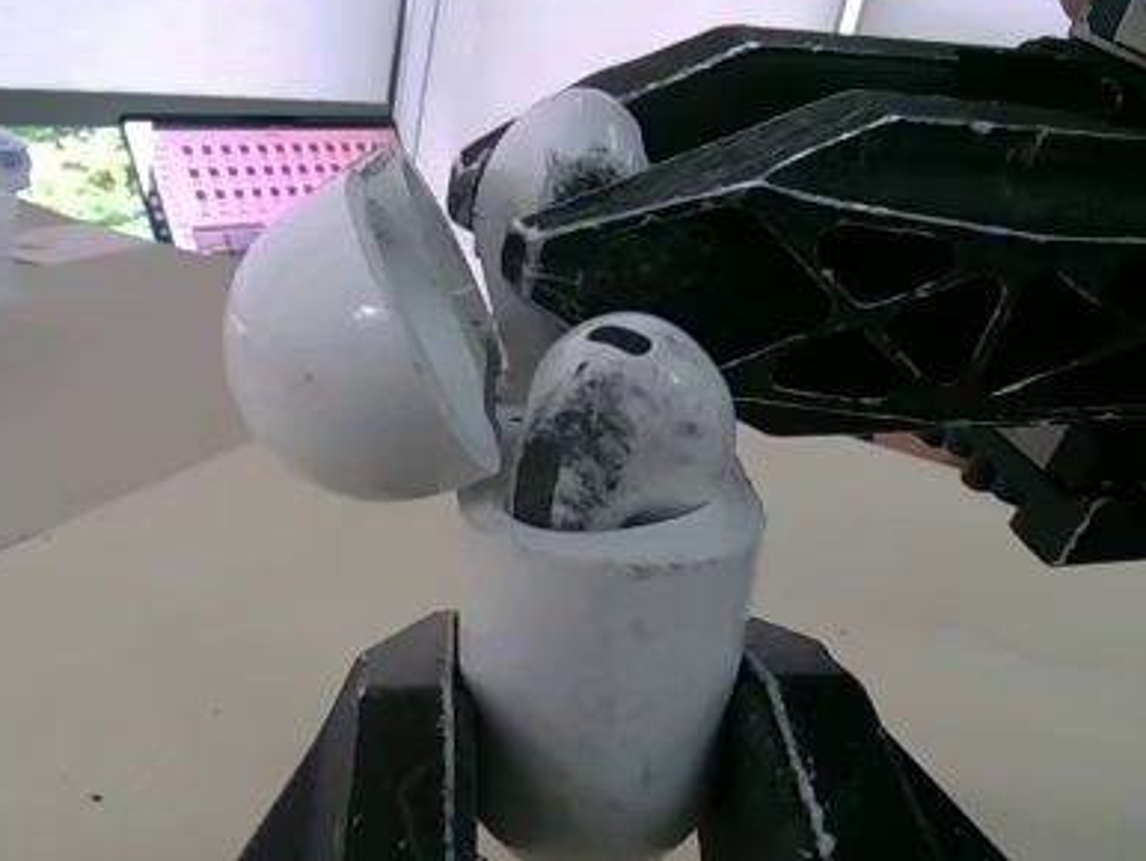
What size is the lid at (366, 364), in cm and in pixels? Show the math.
Actual size ≈ 1.9 cm
Endpoints: (288, 209), (431, 493)
Apparent size = √((431 − 288)² + (493 − 209)²) = 318 px
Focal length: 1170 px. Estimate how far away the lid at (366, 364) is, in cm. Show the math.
Depth = focal length × actual size / apparent size = 1170 × 1.9 / 318 = 7.0 cm
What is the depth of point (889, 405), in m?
0.100
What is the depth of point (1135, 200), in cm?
9.6
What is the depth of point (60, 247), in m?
0.634
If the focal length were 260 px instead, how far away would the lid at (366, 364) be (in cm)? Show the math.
Depth = focal length × actual size / apparent size = 260 × 1.9 / 318 = 1.6 cm
